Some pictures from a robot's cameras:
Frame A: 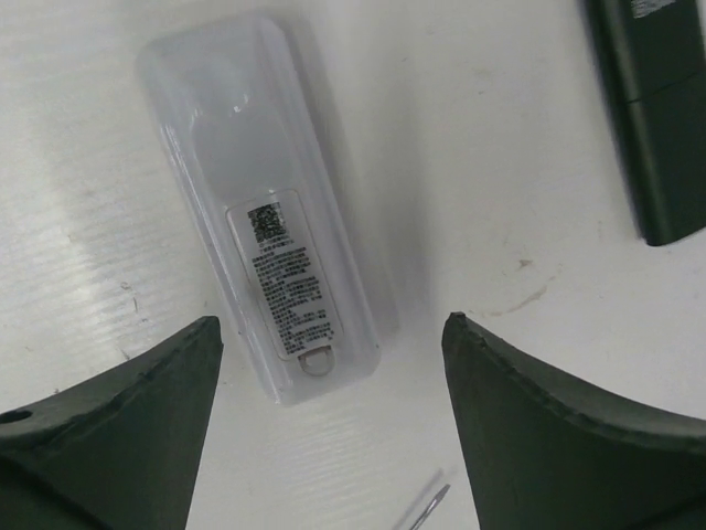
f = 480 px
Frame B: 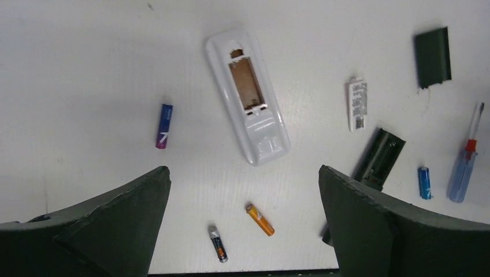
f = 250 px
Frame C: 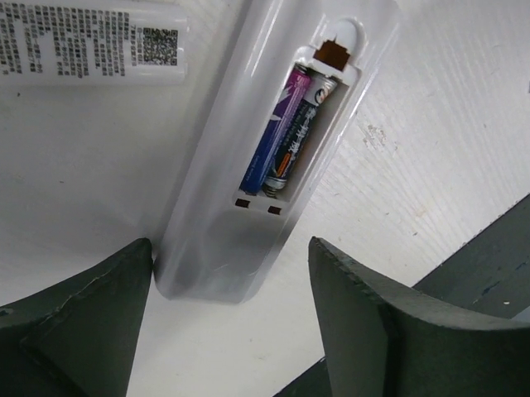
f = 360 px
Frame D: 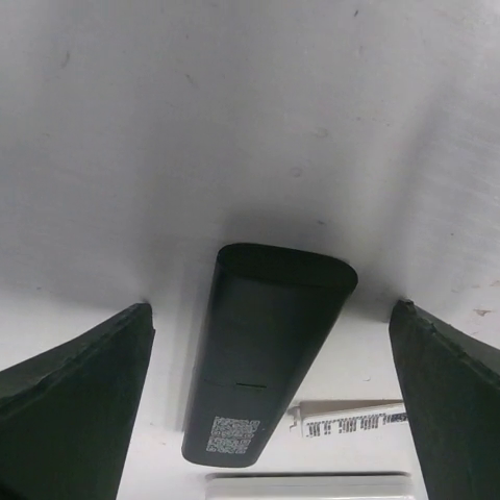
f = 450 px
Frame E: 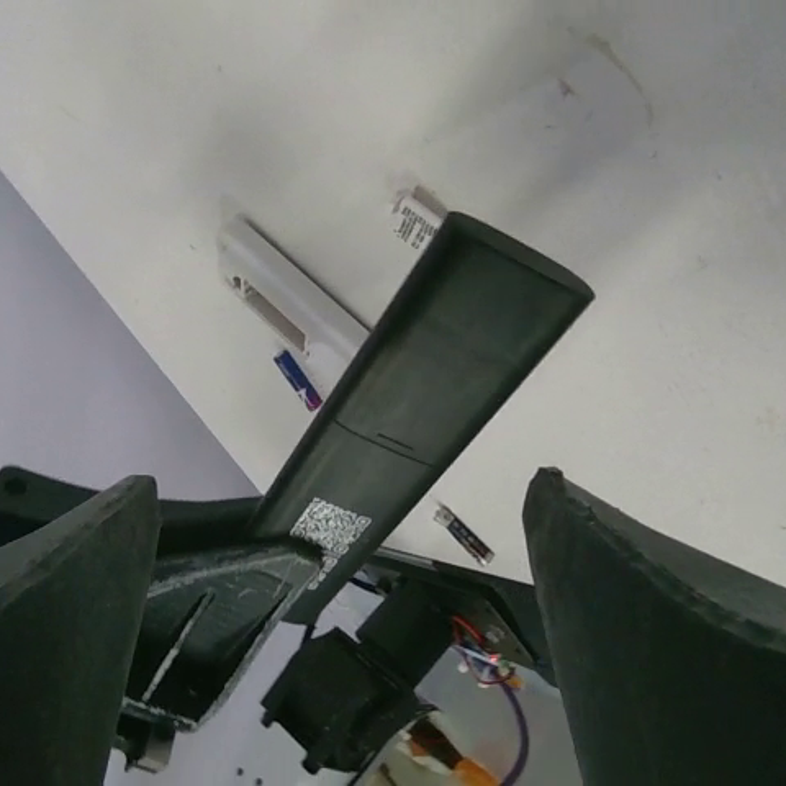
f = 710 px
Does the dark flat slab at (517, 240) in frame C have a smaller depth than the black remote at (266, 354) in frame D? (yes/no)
no
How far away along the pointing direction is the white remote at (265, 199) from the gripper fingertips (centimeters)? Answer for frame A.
approximately 3.3 cm
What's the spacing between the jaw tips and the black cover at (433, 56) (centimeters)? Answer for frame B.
approximately 27.2 cm
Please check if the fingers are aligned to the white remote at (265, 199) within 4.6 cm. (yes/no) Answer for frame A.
yes
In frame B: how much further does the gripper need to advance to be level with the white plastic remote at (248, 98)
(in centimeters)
approximately 10.0 cm
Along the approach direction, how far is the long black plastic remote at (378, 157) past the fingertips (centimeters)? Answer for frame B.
approximately 9.0 cm
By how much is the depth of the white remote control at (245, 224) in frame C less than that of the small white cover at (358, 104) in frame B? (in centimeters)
14.4 cm
